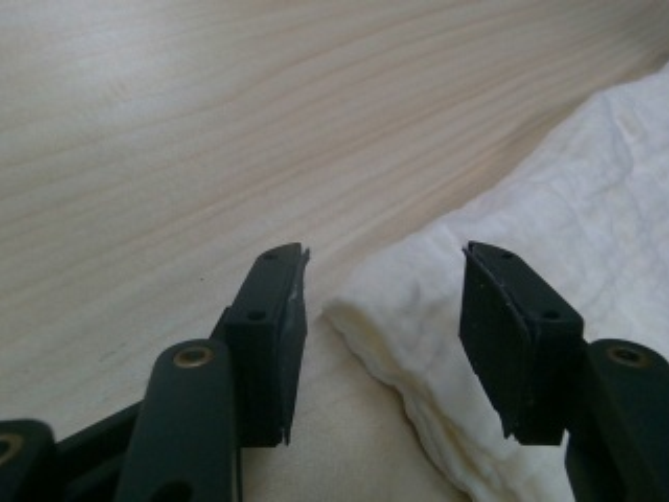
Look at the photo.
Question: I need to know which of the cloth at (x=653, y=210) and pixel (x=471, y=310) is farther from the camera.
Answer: cloth at (x=653, y=210)

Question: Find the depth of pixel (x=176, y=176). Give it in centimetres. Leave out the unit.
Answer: 14.2

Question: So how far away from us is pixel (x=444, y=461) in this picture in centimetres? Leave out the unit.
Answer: 11.3

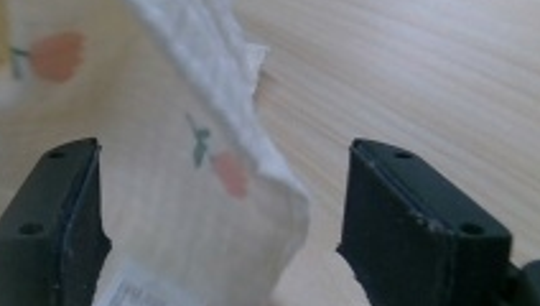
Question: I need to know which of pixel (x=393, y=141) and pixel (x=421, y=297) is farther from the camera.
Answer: pixel (x=393, y=141)

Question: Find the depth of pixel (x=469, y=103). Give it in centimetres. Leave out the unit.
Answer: 22.9

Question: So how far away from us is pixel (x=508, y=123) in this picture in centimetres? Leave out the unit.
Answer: 22.0

